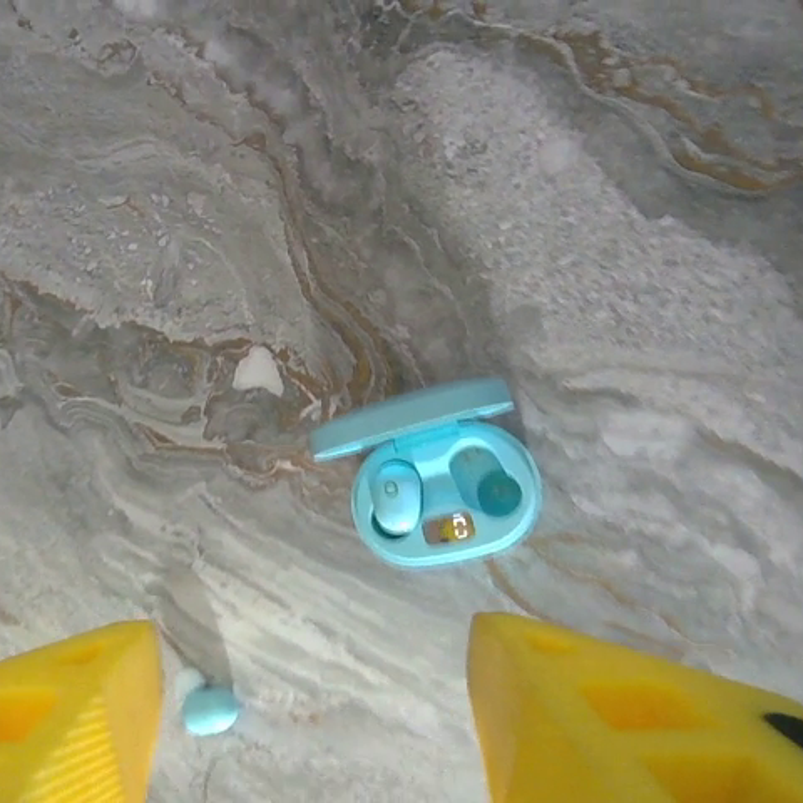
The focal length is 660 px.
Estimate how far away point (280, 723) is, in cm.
23.9
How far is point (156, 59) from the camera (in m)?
0.278
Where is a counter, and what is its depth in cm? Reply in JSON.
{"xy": [24, 253], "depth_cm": 30.3}
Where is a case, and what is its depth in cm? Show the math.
Pixel: (447, 552)
Opposite edges: (351, 507), (526, 449)
Size in pixels = sqrt((526 - 351)^2 + (507 - 449)^2) = 184 px
Physical size ≈ 5.7 cm
Depth = focal length * physical size / size in pixels = 660 * 5.7 / 184 = 20.4 cm
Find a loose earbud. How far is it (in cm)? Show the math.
Pixel: (208, 710)
Opposite edges: (181, 695), (233, 723)
Size in pixels = sqrt((233 - 181)^2 + (723 - 695)^2) = 59 px
Physical size ≈ 2.2 cm
Depth = focal length * physical size / size in pixels = 660 * 2.2 / 59 = 24.6 cm
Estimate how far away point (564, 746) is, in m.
0.062
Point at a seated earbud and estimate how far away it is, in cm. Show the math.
Pixel: (393, 497)
Opposite edges: (397, 462), (397, 536)
Size in pixels = 536 - 462 = 74 px
Physical size ≈ 2.3 cm
Depth = focal length * physical size / size in pixels = 660 * 2.3 / 74 = 20.5 cm
